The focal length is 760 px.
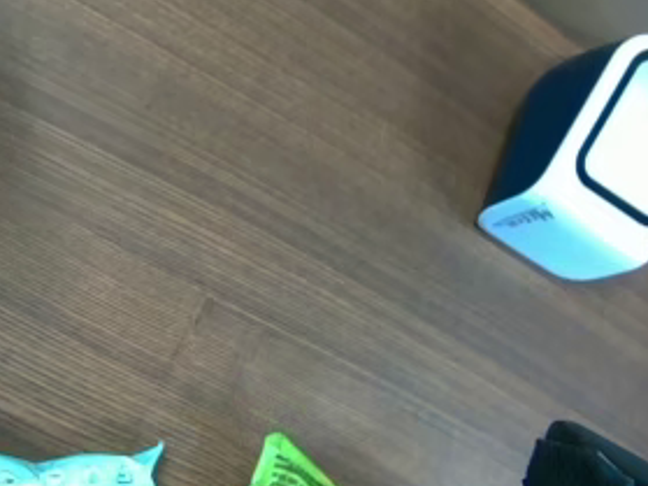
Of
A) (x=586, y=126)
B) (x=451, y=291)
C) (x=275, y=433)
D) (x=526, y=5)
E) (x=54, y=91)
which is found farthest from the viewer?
(x=526, y=5)

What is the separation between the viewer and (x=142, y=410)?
36.7 cm

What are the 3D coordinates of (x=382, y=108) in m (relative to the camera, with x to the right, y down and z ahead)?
(0.032, -0.080, 0.462)

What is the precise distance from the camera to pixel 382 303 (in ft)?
1.46

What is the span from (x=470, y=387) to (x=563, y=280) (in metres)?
0.10

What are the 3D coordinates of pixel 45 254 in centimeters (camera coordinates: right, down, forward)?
(-13.5, 0.6, 35.0)

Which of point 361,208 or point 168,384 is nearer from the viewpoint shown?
point 168,384

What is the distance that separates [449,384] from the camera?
0.46 meters

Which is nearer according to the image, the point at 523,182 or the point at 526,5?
the point at 523,182

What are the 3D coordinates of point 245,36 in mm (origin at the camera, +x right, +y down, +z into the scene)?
(-45, -117, 421)

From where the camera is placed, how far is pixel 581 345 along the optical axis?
51.6cm

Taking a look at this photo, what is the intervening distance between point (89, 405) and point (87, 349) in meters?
0.03

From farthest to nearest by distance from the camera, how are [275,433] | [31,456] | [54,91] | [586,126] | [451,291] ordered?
[451,291] > [586,126] > [275,433] > [54,91] > [31,456]

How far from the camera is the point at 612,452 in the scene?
3.66 inches

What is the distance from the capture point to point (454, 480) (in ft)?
1.49

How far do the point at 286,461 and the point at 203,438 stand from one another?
1.76 inches

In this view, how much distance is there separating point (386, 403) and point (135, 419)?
145mm

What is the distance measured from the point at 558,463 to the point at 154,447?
0.30 metres

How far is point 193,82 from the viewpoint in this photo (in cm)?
40.2

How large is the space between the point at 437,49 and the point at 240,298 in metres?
0.21

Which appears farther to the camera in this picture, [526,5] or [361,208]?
[526,5]

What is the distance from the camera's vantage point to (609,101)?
1.445 feet

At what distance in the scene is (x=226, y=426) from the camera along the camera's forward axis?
0.39 meters
